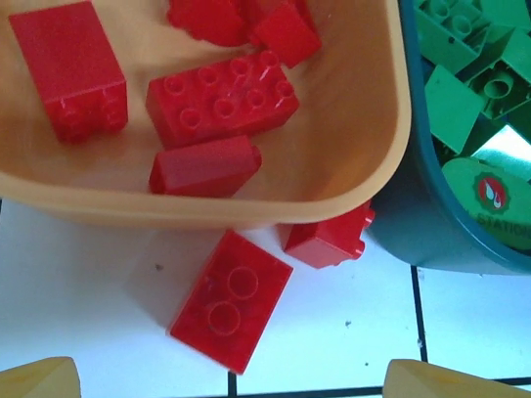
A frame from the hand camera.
To place the green brick at pixel (455, 107) at the red plastic brick at pixel (222, 320), the robot would have to move it horizontally to the left in the image.
To place the green brick at pixel (455, 107) at the red lego at pixel (242, 95), the robot would have to move it horizontally to the left in the image.
Vertical direction in the photo, the red plastic brick at pixel (222, 320) to the red lego at pixel (242, 95): up.
Looking at the image, the green brick at pixel (455, 107) is positioned relative to the red plastic brick at pixel (222, 320) in this vertical direction: up.
